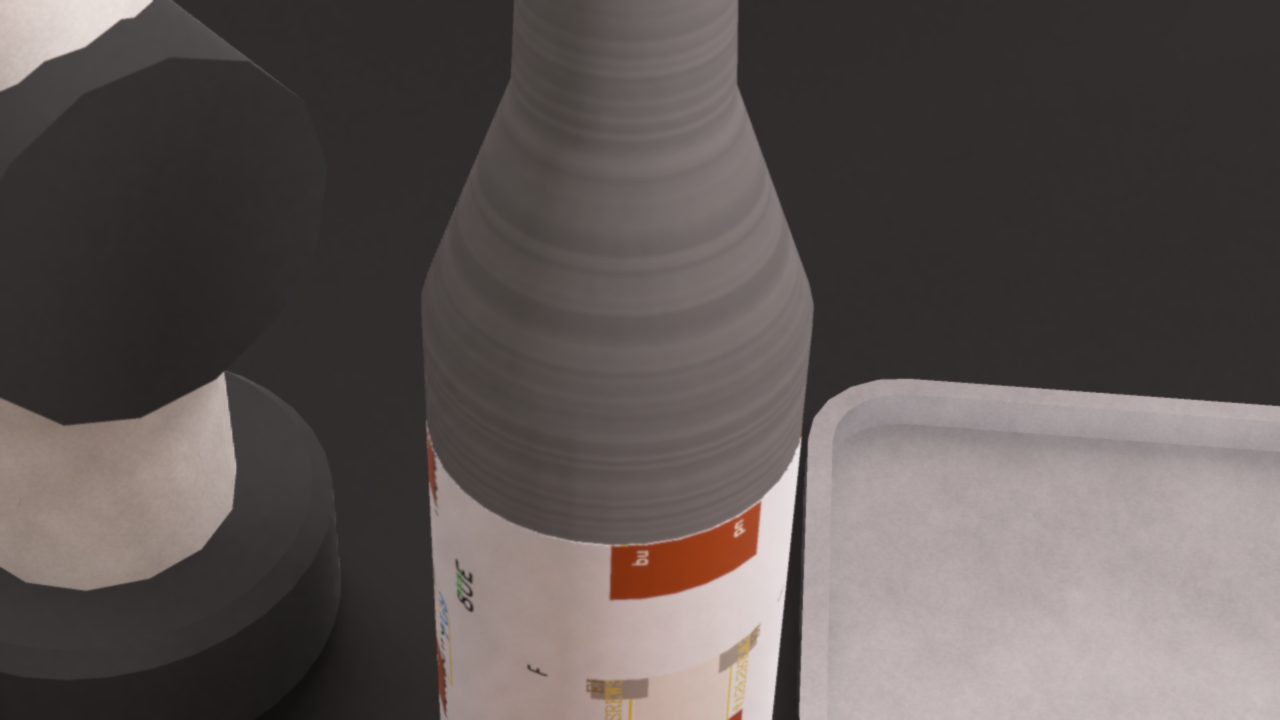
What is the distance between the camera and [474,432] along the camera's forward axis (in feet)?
1.072

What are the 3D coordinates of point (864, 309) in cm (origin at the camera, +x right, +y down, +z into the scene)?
(5.6, -1.3, 55.4)

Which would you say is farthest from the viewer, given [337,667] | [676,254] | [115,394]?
[337,667]

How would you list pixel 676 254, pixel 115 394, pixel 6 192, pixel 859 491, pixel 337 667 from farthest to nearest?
pixel 859 491
pixel 337 667
pixel 115 394
pixel 6 192
pixel 676 254

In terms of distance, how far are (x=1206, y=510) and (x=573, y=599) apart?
0.212 m

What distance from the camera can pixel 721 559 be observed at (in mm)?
340

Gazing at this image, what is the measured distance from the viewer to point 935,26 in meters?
0.653

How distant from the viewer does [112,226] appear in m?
0.362

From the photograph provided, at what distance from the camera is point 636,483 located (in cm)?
32.2

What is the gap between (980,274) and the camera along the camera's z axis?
56.5 centimetres

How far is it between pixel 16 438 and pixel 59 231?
0.063 metres

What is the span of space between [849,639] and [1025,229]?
15.8cm

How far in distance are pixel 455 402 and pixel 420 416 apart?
0.194 m

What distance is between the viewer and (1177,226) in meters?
0.583

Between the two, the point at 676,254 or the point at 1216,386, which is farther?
the point at 1216,386

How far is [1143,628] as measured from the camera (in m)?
0.471

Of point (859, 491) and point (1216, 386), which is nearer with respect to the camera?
point (859, 491)

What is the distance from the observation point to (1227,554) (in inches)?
19.23

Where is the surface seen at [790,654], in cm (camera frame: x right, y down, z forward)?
(3.2, 6.2, 46.7)

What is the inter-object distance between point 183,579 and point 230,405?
0.050m

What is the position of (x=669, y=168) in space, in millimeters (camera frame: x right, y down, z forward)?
(4, -26, 302)

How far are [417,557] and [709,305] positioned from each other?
7.48 inches
